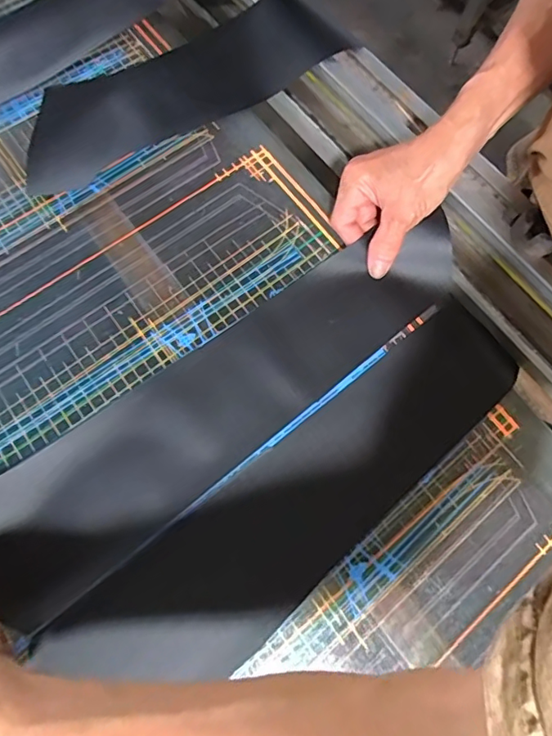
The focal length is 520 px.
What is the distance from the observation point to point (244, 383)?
0.418 m

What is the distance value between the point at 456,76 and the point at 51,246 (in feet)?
4.446

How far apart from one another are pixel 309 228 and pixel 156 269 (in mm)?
139

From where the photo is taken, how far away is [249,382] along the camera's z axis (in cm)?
41.9

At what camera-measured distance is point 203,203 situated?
1.497ft

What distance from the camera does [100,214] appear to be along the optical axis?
1.483ft

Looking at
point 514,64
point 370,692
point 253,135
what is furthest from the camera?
point 253,135

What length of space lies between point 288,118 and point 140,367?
0.283 m

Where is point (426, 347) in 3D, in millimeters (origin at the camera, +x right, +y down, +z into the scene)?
(126, -19, 433)

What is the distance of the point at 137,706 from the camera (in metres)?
0.251

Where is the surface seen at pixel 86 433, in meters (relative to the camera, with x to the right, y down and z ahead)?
(-0.142, 0.046, 0.407)

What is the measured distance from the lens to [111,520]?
0.395 m

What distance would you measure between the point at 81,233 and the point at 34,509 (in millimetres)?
223

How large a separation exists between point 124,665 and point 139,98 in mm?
467

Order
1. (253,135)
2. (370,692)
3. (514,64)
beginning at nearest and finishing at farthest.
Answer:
1. (370,692)
2. (514,64)
3. (253,135)

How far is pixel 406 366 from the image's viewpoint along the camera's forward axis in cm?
42.8

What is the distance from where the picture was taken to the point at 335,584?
0.393 metres

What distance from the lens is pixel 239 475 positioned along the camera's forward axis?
0.406m

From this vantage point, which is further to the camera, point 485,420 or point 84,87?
point 84,87

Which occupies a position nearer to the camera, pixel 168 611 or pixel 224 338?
pixel 168 611

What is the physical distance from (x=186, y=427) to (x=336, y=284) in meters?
0.167

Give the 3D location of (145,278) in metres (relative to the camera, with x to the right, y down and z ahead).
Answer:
(-0.111, -0.079, 0.440)
